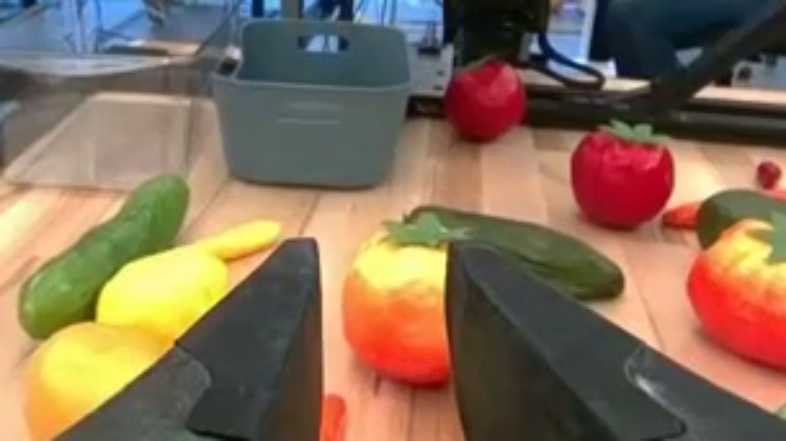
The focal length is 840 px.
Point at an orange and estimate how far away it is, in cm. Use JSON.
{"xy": [96, 357], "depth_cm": 31.5}
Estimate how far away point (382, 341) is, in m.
0.37
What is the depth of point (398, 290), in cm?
36.7
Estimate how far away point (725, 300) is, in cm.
40.6
